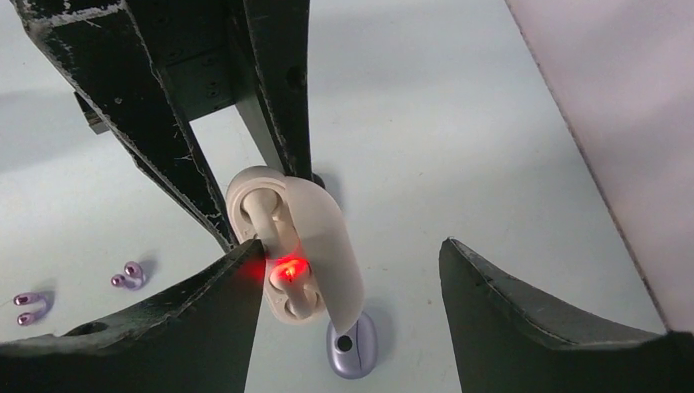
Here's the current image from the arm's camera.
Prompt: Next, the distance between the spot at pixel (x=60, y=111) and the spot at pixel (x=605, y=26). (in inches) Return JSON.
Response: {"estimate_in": 24.1}

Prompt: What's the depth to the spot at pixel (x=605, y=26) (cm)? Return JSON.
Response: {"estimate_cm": 47.1}

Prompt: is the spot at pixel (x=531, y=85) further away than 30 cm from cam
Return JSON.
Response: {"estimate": true}

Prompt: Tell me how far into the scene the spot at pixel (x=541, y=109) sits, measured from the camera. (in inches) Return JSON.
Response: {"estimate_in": 21.8}

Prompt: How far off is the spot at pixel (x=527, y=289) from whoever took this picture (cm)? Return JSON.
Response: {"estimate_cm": 9.8}

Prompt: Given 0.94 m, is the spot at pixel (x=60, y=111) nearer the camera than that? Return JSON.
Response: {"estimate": true}

